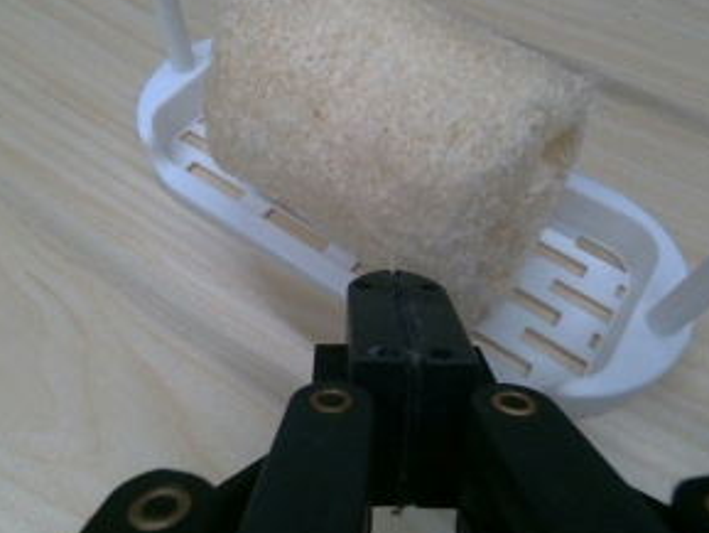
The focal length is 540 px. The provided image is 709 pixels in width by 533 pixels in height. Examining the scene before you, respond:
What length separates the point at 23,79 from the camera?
0.618ft

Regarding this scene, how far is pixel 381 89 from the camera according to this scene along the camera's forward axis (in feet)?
0.353

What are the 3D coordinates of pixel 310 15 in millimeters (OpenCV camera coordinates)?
(-9, -52, 112)

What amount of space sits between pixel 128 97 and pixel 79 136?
0.89 inches

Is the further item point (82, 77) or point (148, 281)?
point (82, 77)

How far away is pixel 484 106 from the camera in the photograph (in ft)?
0.339

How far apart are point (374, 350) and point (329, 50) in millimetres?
66

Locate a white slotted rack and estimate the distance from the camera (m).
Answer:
(604, 310), 0.145 m

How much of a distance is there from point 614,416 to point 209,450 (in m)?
0.099

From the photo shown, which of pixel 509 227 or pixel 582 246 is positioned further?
pixel 582 246

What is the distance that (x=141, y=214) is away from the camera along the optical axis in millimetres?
160

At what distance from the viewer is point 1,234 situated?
155mm

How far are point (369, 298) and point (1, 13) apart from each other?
211 millimetres

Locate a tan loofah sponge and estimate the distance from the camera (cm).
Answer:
(393,128), 10.7 cm

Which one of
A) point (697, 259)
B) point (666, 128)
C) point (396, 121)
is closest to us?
point (396, 121)

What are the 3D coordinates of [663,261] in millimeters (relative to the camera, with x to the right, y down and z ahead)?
(79, -1, 138)

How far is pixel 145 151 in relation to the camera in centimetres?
15.9

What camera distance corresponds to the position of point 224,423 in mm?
129

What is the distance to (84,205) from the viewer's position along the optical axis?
161mm
